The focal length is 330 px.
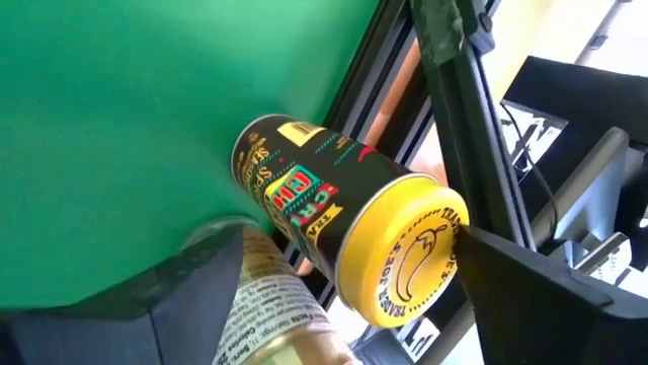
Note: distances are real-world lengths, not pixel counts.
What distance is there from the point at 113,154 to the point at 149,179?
20 millimetres

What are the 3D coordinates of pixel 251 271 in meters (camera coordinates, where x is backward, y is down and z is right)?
(-0.160, 0.044, -0.034)

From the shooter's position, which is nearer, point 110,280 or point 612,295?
point 612,295

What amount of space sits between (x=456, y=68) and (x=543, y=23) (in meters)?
0.147

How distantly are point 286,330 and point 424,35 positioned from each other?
0.474ft

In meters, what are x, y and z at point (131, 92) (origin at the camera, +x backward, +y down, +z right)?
(-0.136, -0.037, -0.079)

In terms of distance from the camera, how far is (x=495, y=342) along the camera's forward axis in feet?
0.276

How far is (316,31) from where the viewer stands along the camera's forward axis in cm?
16.2

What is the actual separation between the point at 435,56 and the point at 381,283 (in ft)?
0.348

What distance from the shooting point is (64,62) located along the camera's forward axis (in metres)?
0.120

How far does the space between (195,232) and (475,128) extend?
15.0cm

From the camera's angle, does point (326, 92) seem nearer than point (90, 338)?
No

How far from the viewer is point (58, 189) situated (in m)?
0.139

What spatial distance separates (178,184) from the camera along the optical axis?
16.7 cm

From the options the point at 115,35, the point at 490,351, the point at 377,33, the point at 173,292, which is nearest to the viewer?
the point at 173,292

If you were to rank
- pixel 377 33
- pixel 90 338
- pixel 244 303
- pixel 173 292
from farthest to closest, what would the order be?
1. pixel 377 33
2. pixel 244 303
3. pixel 173 292
4. pixel 90 338

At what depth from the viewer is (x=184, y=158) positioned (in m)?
0.162

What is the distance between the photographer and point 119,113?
13.8 cm

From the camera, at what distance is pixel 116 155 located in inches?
5.73

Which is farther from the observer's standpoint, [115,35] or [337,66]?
[337,66]

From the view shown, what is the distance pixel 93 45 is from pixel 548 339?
0.166m

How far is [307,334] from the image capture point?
13.8 cm

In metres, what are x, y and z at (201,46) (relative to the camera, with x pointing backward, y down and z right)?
(-0.141, -0.058, -0.052)
